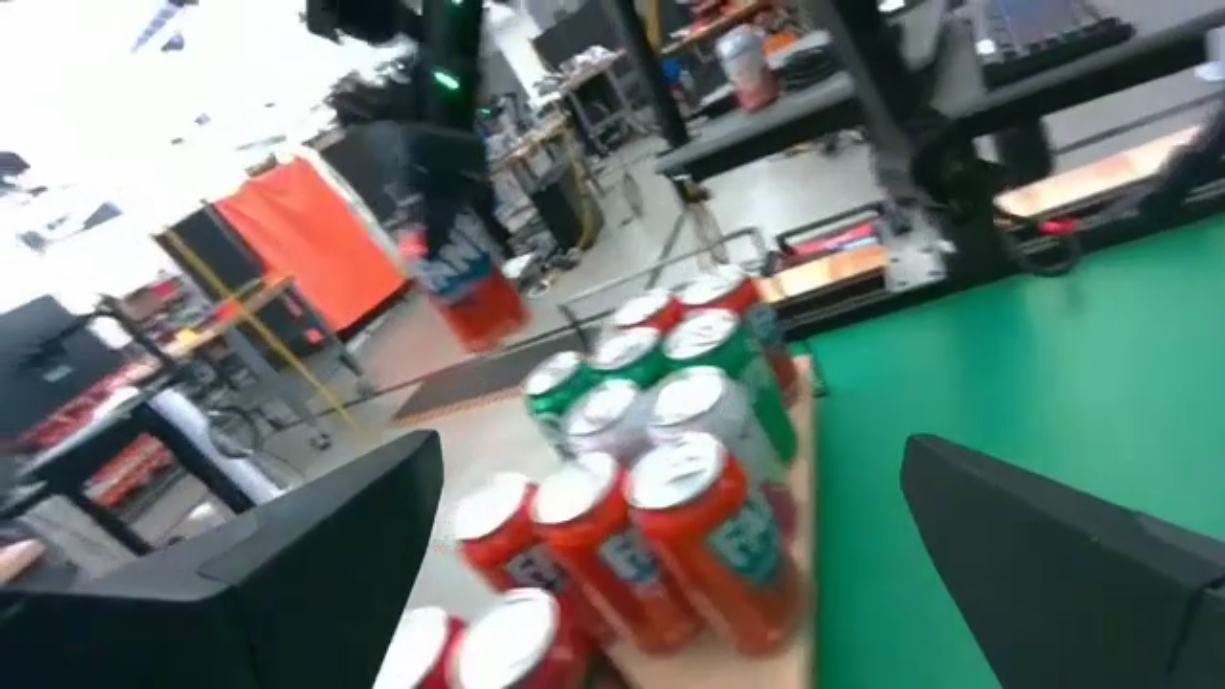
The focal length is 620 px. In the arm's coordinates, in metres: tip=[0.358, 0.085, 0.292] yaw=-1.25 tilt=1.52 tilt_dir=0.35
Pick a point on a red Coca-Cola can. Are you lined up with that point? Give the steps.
Red Coca-Cola can: pixel (724, 288)
Spot straight below the gripper: below the picture
Error right in the picture ≈ 0.021 m
Error up in the picture ≈ 0.364 m
Picture right, in the arm's axes = (cos(yaw), sin(yaw)) = (cos(-1.25), sin(-1.25)) = (0.315, -0.949)
Picture up, in the arm's axes = (-sin(yaw), cos(yaw)) = (0.949, 0.315)
Move = error right · picture right + error up · picture up = 0.021 · (0.315, -0.949) + 0.364 · (0.949, 0.315) = (0.352, 0.095) m
Target = tip + move = (0.358, 0.085) + (0.352, 0.095) = (0.710, 0.180) m
Distance to move = √(0.352² + 0.095²) = 0.365 m
Lined up (within 0.02 m)? 0.365 ≥ 0.02, so no
